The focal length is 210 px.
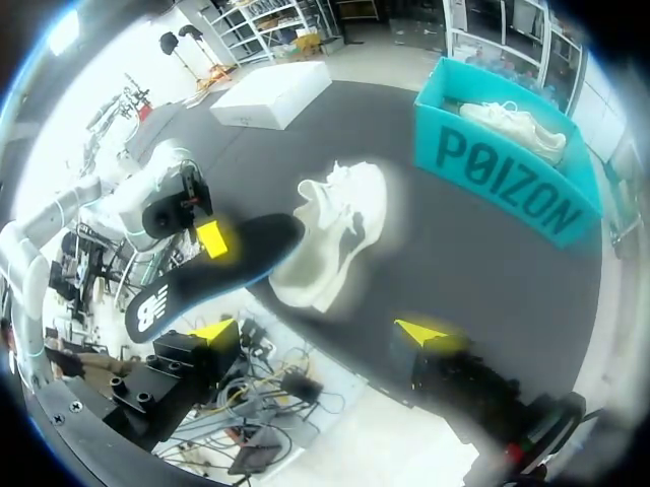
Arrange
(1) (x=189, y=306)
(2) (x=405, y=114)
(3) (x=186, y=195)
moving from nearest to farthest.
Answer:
(1) (x=189, y=306) → (3) (x=186, y=195) → (2) (x=405, y=114)

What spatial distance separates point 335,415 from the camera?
801 millimetres

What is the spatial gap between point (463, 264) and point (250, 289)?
407mm

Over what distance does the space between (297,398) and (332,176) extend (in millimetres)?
1024

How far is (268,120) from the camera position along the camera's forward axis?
0.552m

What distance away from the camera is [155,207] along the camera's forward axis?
23.2 cm

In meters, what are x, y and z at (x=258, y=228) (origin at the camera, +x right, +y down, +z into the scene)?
(-0.076, -0.022, 0.264)

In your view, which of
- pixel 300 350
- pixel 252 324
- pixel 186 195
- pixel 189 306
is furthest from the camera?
pixel 252 324

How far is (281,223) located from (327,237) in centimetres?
6.3

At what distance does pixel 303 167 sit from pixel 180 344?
0.476 meters

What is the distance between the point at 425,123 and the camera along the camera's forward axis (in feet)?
0.927

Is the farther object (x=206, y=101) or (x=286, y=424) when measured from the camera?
(x=206, y=101)

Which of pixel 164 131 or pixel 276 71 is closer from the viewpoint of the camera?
pixel 276 71

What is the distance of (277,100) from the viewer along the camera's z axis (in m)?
0.492

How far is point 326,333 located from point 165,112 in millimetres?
2508

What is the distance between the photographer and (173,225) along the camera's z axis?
261mm

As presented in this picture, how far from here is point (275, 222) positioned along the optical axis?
277mm

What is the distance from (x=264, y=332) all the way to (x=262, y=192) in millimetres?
805

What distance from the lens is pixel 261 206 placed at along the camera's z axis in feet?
1.584

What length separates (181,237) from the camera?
5.504ft

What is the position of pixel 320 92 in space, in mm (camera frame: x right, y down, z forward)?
(7, -517, 591)

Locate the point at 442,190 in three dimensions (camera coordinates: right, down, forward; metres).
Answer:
(0.242, -0.109, 0.360)

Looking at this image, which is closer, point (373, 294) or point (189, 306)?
point (189, 306)
